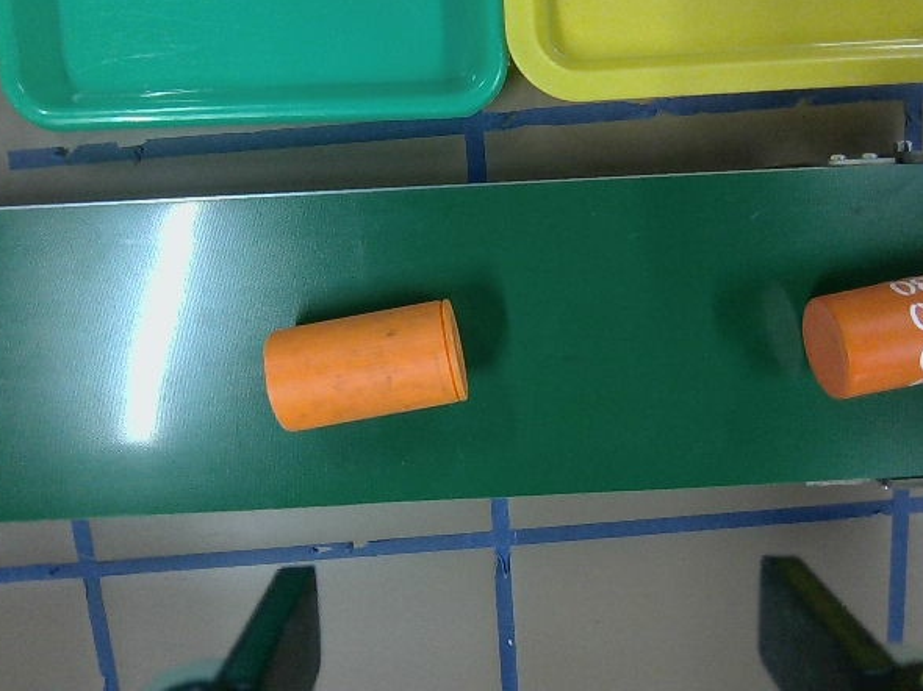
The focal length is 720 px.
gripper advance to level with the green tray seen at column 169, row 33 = 232 millimeters
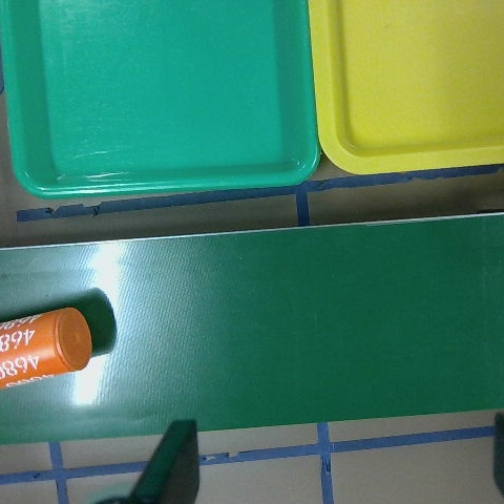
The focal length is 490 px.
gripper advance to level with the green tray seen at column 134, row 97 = 271 millimeters
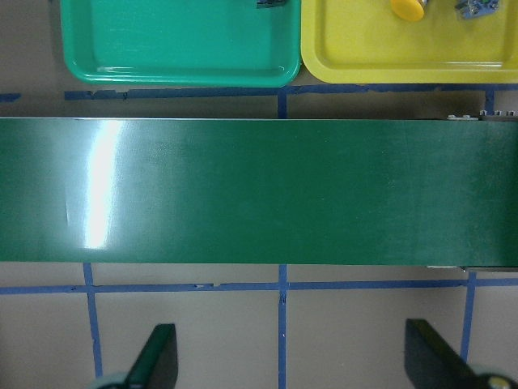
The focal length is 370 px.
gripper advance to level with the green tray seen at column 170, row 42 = 275 millimeters
